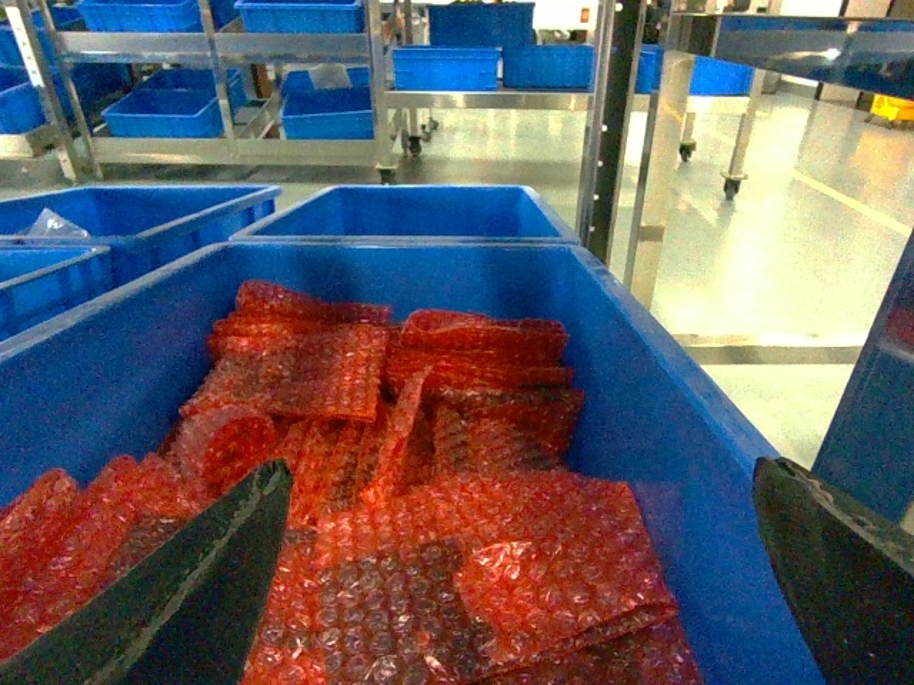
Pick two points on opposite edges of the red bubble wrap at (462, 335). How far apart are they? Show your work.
Actual size ≈ 13.3 cm
Opposite edges: (405, 330), (565, 344)
Size in the image = √((565 - 405)² + (344 - 330)²) = 161 px
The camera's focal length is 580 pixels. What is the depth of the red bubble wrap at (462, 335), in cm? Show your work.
Distance = focal length · actual size / size in the image = 580 · 13.3 / 161 = 47.9 cm
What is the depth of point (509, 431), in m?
0.433
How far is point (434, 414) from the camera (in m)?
0.417
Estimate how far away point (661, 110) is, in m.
0.730
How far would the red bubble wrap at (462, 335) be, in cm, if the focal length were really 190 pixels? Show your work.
Distance = focal length · actual size / size in the image = 190 · 13.3 / 161 = 15.7 cm
